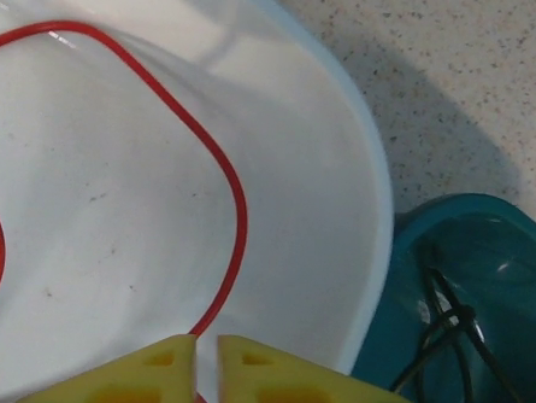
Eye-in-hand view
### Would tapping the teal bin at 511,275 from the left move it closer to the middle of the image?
No.

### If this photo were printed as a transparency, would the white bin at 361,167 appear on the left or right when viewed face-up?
Right.

